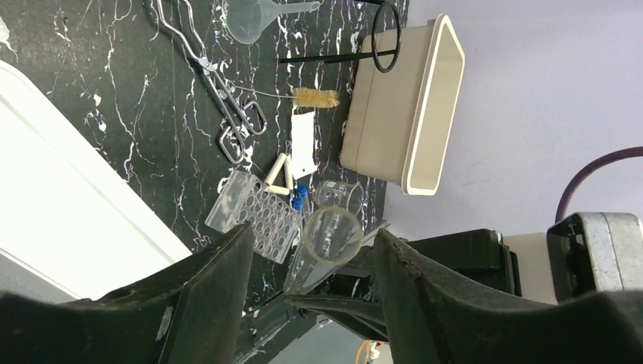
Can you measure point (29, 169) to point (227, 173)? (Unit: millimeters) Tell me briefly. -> Around 196 millimeters, point to point.
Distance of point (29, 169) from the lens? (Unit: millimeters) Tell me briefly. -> Roughly 228 millimeters.
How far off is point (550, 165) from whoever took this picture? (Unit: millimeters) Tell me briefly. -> Roughly 679 millimeters from the viewpoint.
